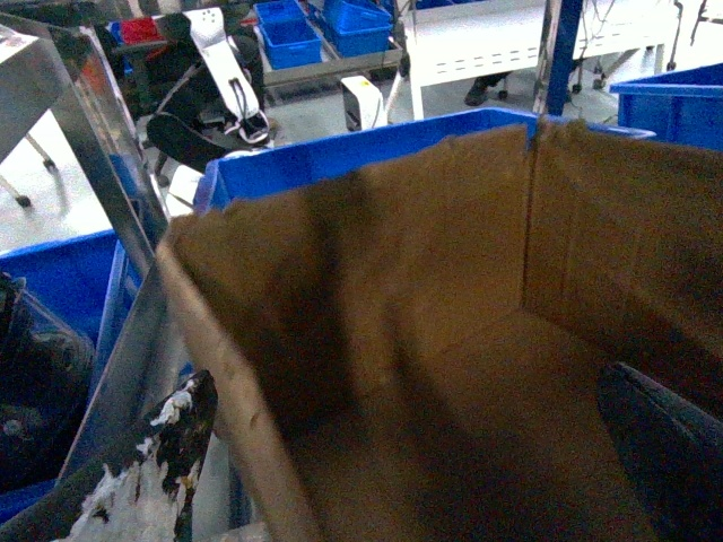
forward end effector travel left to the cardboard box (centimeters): 25
